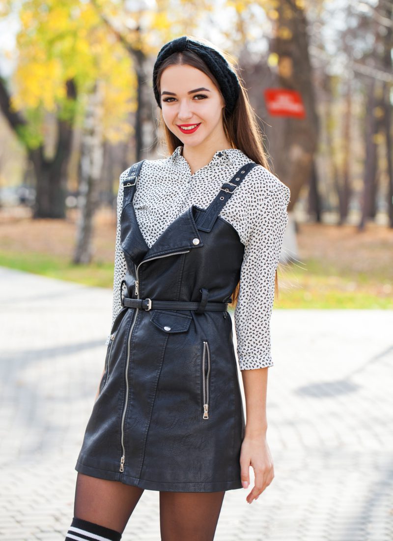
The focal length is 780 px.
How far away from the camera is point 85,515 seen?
2.17 meters

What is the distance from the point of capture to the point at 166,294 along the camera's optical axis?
7.30ft

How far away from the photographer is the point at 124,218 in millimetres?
2396

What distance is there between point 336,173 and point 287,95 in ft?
87.9

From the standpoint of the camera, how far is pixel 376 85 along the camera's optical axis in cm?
2755

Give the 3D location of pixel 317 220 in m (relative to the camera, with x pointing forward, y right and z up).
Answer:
(35.81, 5.56, 2.29)

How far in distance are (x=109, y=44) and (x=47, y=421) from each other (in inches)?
421

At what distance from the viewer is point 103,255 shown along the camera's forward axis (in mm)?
19422

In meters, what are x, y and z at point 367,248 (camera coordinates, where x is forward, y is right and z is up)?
(23.20, 5.08, 0.65)

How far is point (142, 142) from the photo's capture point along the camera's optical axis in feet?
76.3

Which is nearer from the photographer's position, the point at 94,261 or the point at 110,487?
the point at 110,487

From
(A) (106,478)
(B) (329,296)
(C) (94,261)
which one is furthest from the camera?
(C) (94,261)

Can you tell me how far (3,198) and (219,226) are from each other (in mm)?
64087

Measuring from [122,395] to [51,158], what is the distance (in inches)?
1174

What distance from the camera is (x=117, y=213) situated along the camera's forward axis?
8.29ft

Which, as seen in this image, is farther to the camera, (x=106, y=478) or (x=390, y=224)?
(x=390, y=224)

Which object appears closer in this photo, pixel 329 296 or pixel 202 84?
pixel 202 84

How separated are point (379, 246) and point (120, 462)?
22.4 m

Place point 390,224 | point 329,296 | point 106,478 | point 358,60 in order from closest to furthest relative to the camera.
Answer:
point 106,478 → point 329,296 → point 358,60 → point 390,224

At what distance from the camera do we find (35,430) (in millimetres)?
5531

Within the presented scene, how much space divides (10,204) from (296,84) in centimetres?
3972

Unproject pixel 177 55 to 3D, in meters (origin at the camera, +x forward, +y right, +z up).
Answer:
(2.34, -0.06, 0.65)

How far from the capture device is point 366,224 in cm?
3322
